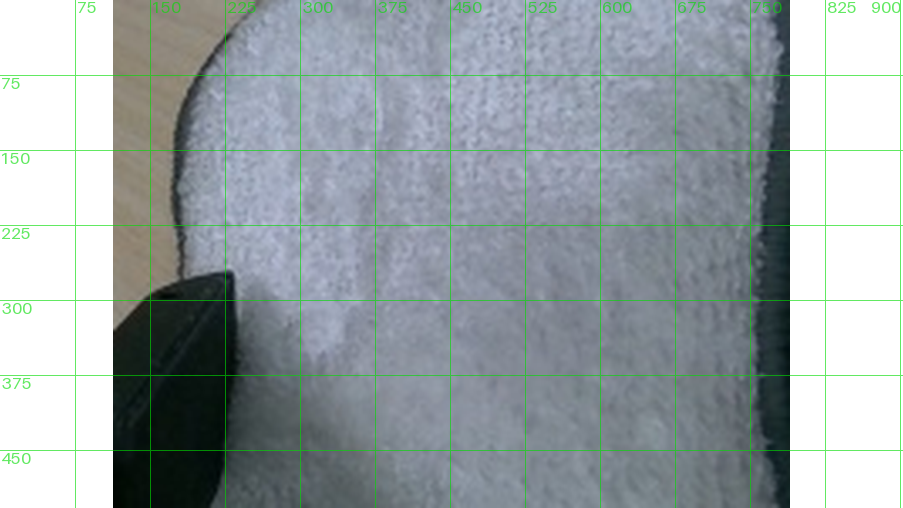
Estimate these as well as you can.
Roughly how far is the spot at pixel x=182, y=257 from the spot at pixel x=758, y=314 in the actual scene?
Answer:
2.8 inches
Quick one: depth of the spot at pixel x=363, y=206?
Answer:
3.7 inches
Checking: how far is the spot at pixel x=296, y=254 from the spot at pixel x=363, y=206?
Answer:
0.4 inches
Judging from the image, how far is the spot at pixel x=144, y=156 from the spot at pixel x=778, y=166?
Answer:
4.1 inches
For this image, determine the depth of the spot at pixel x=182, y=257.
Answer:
3.9 inches
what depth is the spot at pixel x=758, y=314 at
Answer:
3.2 inches
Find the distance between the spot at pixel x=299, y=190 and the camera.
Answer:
3.8 inches
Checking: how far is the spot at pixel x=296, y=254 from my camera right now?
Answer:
3.7 inches
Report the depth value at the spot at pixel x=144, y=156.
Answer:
5.2 inches
